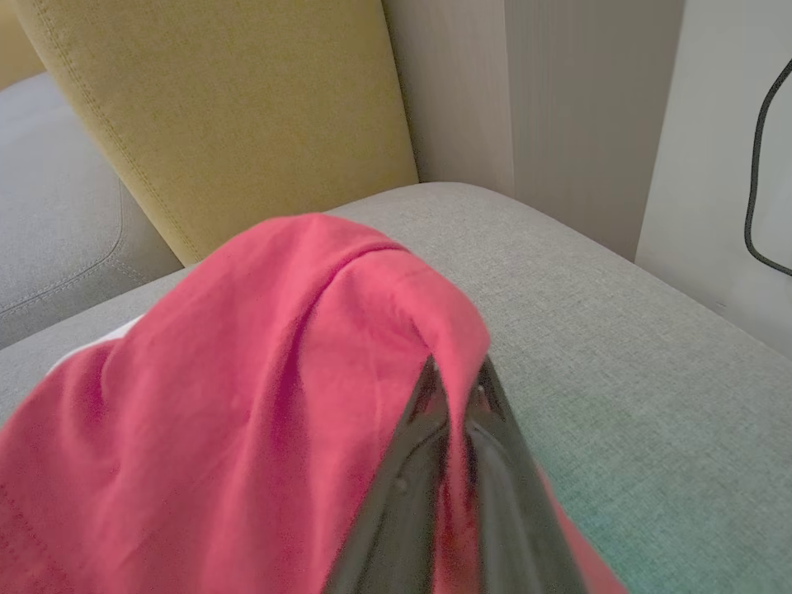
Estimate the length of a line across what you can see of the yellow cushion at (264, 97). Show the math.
Actual span ≈ 29.1 cm
Edges: (91, 134), (394, 71)
Span in pixels = √((394 − 91)² + (134 − 71)²) = 309 px
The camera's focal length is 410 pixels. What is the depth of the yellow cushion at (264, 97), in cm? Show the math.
Distance = focal length × actual span ÷ span in pixels = 410 × 29.1 ÷ 309 = 38.6 cm
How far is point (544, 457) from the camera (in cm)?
16.9
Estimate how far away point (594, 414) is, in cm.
18.0
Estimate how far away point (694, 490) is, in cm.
15.3
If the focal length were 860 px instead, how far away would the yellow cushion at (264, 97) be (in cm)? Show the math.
Distance = focal length × actual span ÷ span in pixels = 860 × 29.1 ÷ 309 = 81.0 cm
